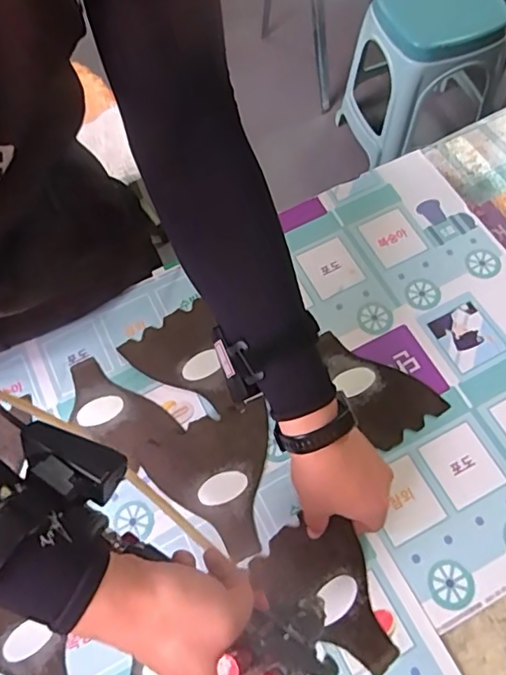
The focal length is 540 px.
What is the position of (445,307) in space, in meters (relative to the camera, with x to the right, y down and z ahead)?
(0.219, -0.035, 0.606)

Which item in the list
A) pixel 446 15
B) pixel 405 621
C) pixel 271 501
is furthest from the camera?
pixel 446 15

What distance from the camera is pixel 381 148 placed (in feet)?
4.754

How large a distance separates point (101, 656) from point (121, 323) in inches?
12.70

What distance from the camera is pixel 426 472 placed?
0.534m

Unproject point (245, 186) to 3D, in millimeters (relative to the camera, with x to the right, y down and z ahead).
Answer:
(-6, -114, 398)

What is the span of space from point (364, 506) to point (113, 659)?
0.867ft

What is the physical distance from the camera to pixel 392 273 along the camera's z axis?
624mm

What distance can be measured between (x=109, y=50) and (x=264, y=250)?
175 mm

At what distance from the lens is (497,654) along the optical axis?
46.7 centimetres

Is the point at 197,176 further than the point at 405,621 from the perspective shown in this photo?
No

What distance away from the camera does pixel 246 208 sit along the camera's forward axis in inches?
15.84

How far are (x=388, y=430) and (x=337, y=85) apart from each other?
1.348 meters

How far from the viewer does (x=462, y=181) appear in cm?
67.7

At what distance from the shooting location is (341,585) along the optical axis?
0.498 meters

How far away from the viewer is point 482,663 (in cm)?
46.6

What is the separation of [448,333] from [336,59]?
124.0 centimetres

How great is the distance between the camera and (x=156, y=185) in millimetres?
402

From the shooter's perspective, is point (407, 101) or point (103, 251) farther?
point (407, 101)

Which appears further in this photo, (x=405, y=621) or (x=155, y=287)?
(x=155, y=287)

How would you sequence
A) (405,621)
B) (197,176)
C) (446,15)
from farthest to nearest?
1. (446,15)
2. (405,621)
3. (197,176)

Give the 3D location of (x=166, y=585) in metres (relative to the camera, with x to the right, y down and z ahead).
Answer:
(-0.052, 0.147, 0.329)

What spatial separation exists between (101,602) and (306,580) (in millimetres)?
233
